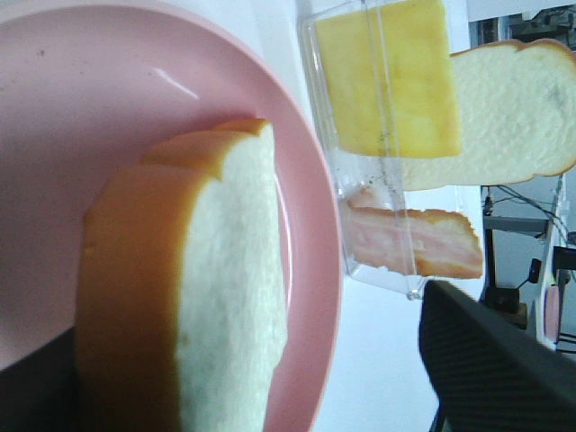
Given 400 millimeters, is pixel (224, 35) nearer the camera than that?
Yes.
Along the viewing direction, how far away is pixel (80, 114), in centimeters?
Somewhere near 14.5 centimeters.
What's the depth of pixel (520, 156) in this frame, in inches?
Estimated at 12.5 inches.
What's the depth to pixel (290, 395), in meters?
Around 0.223 meters.
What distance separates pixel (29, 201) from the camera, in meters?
The depth is 0.133 meters.
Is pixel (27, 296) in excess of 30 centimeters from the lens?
No.
